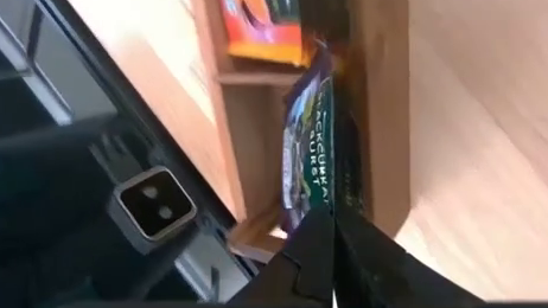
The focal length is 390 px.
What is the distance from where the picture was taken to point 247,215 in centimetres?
20.1

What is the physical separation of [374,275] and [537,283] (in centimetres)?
15.9

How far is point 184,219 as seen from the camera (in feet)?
0.91

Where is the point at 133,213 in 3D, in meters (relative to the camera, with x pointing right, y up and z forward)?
(-0.093, -0.040, 0.264)

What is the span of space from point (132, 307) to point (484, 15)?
0.532 ft

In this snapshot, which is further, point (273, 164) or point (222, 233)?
point (222, 233)

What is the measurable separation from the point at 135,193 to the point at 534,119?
0.24 meters

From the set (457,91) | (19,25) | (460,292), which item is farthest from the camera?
(19,25)

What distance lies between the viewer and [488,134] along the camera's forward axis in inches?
6.42

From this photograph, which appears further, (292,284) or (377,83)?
(377,83)

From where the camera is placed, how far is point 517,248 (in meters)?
0.17

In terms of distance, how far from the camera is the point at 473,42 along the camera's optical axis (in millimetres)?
153

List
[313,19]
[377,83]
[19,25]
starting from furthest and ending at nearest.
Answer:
[19,25] → [377,83] → [313,19]

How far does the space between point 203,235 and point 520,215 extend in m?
0.24

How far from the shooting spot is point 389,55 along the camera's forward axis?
148 millimetres

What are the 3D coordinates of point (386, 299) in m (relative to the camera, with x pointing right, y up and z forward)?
(0.018, -0.023, 0.060)

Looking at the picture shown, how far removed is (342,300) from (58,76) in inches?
14.12

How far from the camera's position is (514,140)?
0.16m

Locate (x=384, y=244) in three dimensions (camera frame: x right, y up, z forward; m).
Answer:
(0.023, -0.019, 0.078)

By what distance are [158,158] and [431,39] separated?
0.705 feet

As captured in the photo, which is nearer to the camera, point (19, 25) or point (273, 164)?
point (273, 164)

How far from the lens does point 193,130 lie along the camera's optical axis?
0.28 meters

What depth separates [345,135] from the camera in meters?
0.13
